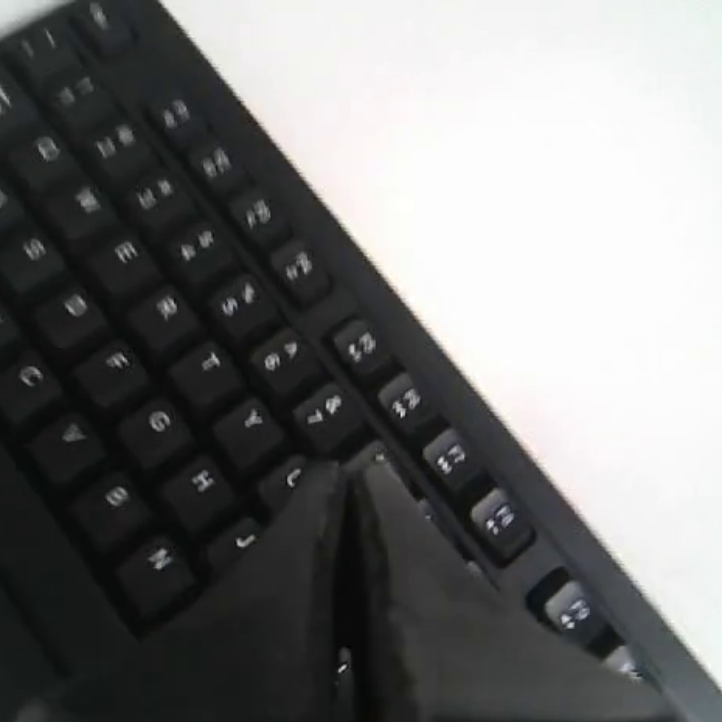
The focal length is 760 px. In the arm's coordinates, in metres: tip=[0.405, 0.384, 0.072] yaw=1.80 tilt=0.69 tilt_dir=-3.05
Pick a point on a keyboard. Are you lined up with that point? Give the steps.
Keyboard: at (112, 325)
Going straight down, the gripper lands at: (304, 572)
Offset right in the picture ≈ -0.052 m
Offset up in the picture ≈ 0.062 m
Picture right, in the arm's axes = (cos(yaw), sin(yaw)) = (cos(1.80), sin(1.80)) = (-0.227, 0.974)
Picture up, in the arm's axes = (-sin(yaw), cos(yaw)) = (-0.974, -0.227)
Move = offset right · picture right + offset up · picture up = -0.052 · (-0.227, 0.974) + 0.062 · (-0.974, -0.227) = (-0.049, -0.065) m
Target = tip + move = (0.405, 0.384) + (-0.049, -0.065) = (0.356, 0.319) m
Distance to move = √((-0.049)² + (-0.065)²) = 0.081 m
Lined up (within 0.02 m)? 0.081 ≥ 0.02, so no
